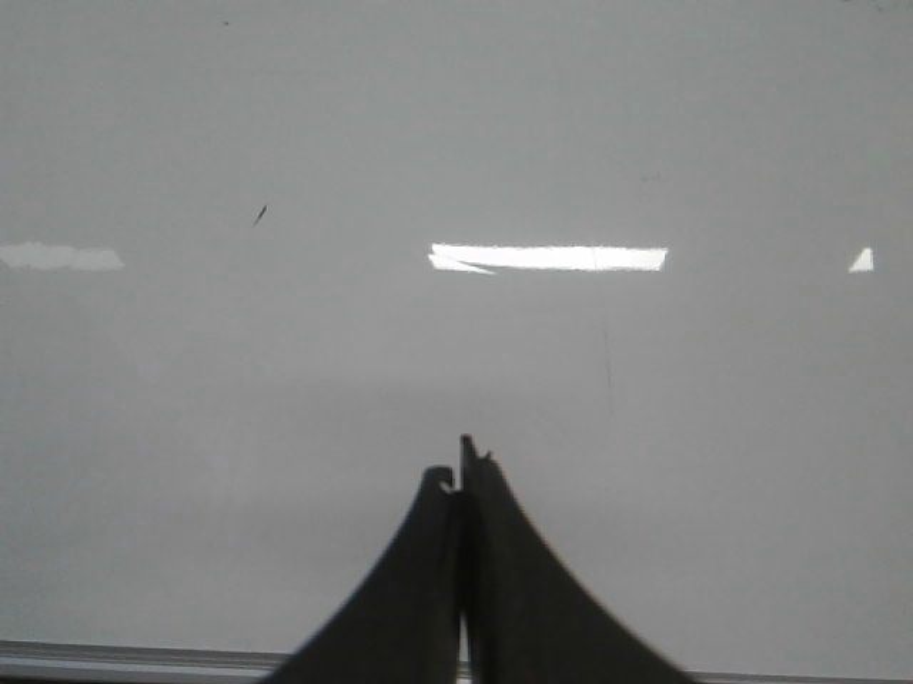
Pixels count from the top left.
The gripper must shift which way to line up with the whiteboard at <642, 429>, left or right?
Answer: Right.
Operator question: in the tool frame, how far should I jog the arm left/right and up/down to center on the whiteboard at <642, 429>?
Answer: 88 millimetres right, 97 millimetres down.
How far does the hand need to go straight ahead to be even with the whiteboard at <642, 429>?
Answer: ~206 millimetres.
